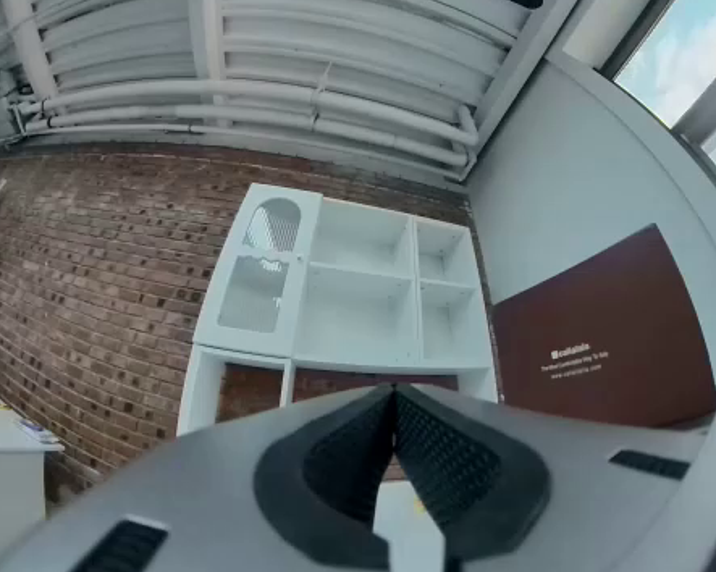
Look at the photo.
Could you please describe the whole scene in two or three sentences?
A white shelving unit with open compartments and a door stands against a brick wall, beneath a white ceiling with exposed pipes. To the right, a large dark brown panel with white lettering rests near a pale wall, with a window above. Part of a gripper fills the bottom of the view.
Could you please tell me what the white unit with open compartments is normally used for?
Storing and displaying items
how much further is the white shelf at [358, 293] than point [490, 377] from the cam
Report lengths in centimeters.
It's 22.1 cm deeper.
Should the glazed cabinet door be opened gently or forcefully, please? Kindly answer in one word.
Gently
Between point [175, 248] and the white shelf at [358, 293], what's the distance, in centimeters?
Roughly 94.1 cm in a straight line.
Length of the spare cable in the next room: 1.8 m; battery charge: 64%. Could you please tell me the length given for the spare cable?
1.8 m
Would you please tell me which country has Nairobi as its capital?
Kenya
